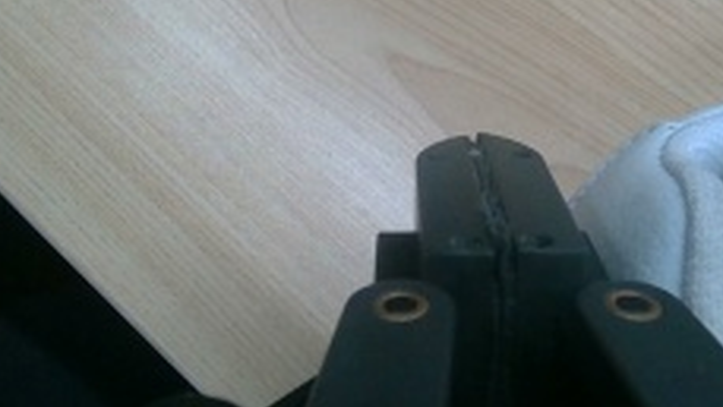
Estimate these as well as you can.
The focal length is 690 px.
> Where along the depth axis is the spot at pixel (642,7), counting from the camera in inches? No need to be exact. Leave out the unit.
8
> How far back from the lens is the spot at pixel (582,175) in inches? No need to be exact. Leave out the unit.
7
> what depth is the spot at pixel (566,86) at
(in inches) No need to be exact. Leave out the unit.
8
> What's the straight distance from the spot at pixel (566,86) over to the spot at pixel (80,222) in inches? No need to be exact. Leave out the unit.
6
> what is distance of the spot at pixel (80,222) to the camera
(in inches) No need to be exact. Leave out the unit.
7
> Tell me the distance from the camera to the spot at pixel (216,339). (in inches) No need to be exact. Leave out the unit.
7
